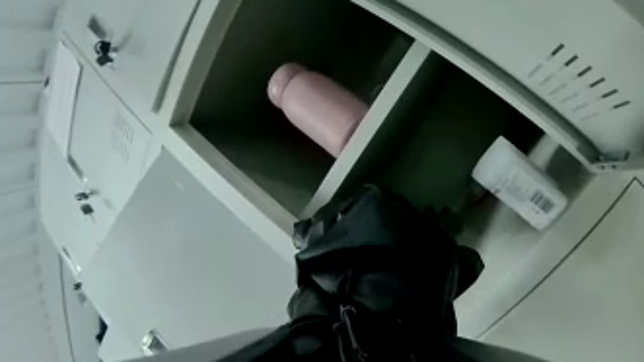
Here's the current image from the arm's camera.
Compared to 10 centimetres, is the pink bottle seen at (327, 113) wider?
No.
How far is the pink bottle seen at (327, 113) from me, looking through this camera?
About 33.6 centimetres.
